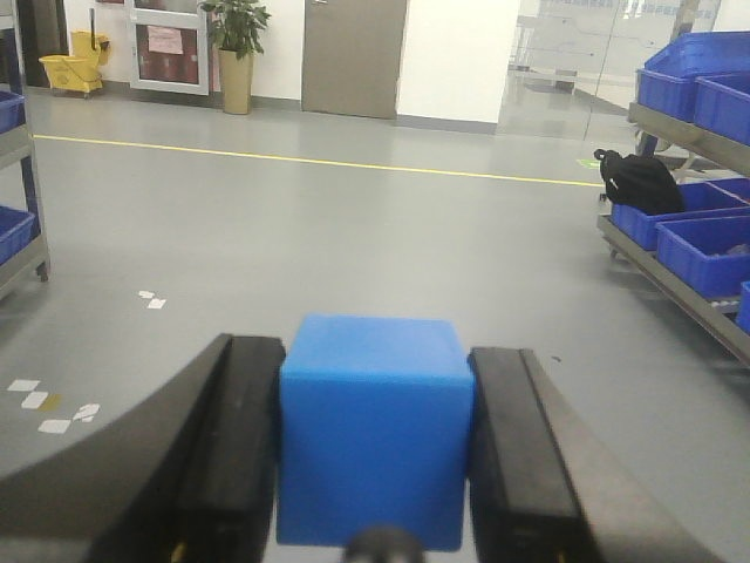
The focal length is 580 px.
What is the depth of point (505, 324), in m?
2.13
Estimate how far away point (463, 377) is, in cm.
9.7
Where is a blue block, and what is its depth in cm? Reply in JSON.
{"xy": [379, 389], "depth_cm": 9.6}
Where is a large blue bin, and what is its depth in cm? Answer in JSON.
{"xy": [717, 272], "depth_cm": 195.2}
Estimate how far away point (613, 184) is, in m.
2.35
